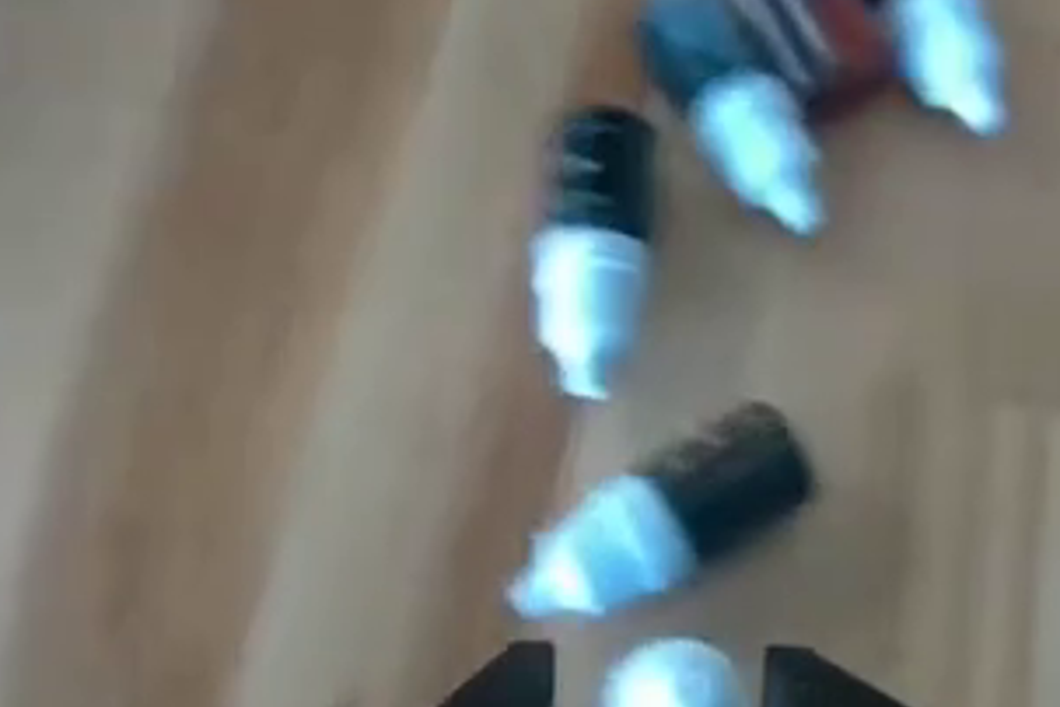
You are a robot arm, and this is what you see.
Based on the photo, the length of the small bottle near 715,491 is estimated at 2 in.
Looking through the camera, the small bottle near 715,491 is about 7 in away.
